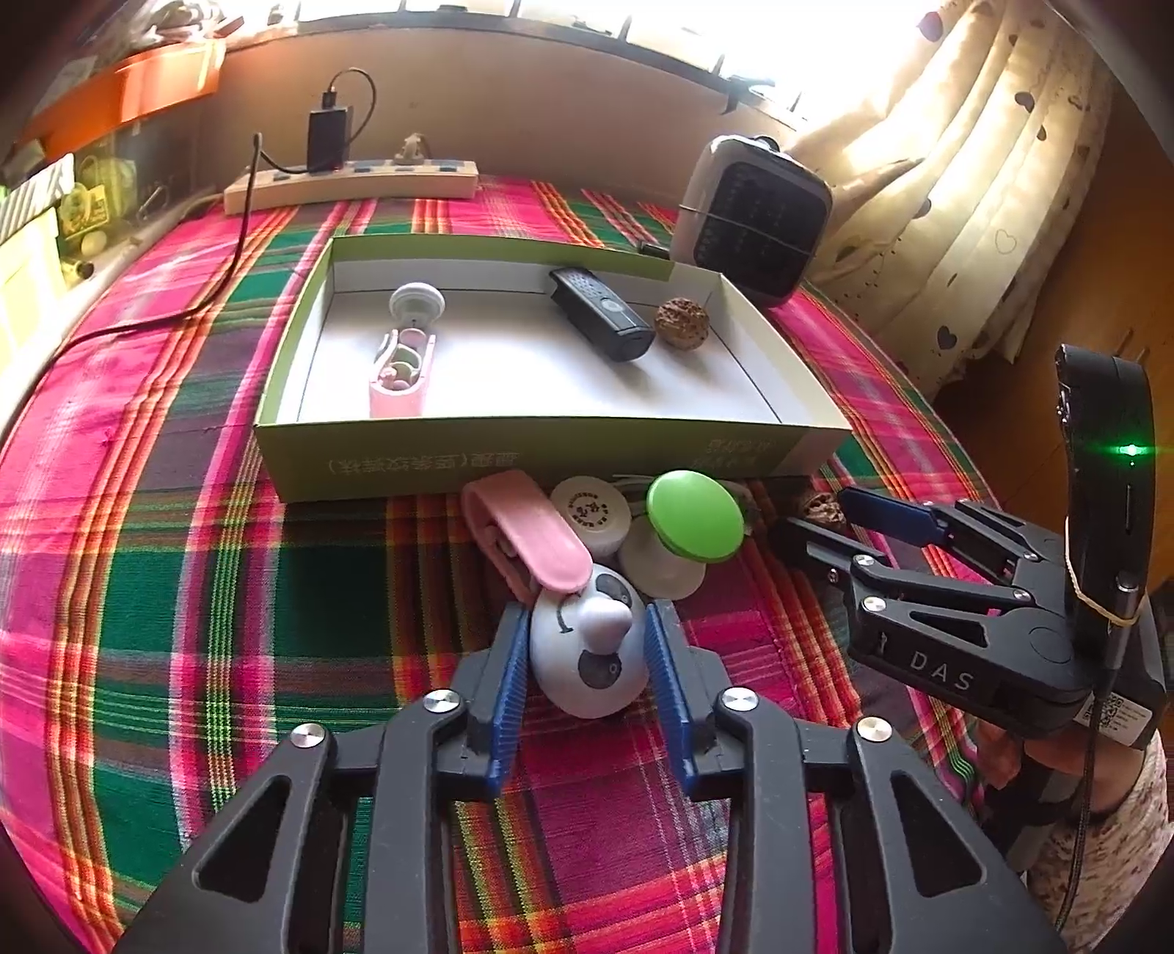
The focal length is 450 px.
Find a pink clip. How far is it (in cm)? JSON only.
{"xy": [511, 518], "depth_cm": 12.4}
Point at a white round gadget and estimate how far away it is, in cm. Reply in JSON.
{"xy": [588, 667], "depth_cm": 10.9}
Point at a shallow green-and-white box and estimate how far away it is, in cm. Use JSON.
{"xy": [519, 392], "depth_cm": 18.8}
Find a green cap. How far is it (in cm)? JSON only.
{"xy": [695, 514], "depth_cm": 13.4}
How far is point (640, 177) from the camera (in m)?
0.49
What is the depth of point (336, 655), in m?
0.11
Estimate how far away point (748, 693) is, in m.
0.08
